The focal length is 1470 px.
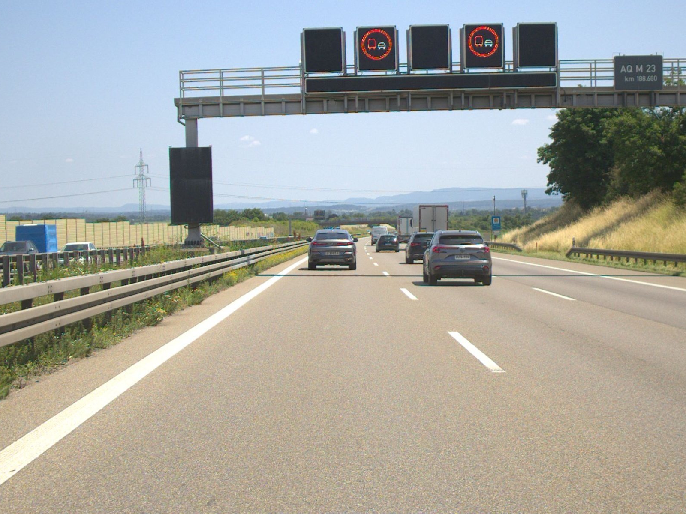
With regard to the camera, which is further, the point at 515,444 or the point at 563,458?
the point at 515,444

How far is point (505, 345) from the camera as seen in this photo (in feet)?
63.3

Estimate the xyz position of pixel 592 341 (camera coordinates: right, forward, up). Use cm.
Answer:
(340, 2005, -115)

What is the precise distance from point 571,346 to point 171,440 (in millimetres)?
9645

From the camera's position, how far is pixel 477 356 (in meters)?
17.6

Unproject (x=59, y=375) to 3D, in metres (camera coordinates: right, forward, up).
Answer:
(-2.91, 15.11, -1.20)

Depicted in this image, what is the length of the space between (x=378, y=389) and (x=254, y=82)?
1572 inches

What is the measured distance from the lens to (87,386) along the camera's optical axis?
1399 centimetres

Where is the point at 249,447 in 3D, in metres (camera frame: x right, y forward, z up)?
(-0.65, 10.25, -1.32)

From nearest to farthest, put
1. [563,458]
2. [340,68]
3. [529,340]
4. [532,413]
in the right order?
[563,458] < [532,413] < [529,340] < [340,68]

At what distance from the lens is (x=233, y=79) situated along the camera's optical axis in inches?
2085

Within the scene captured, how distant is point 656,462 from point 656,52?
44.7 meters

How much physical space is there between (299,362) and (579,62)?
1464 inches

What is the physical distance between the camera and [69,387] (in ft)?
45.7

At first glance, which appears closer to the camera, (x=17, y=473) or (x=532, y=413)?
(x=17, y=473)

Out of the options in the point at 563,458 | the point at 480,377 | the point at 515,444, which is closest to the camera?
the point at 563,458

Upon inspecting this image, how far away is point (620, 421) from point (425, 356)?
6075mm

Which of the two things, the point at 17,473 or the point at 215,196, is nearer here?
the point at 17,473

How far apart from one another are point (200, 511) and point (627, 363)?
9.86 m

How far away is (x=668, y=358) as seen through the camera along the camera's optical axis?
17.4 metres

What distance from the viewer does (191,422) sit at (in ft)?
37.7

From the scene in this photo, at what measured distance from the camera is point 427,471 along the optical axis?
9225 millimetres

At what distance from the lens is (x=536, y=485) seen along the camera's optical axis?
28.9ft
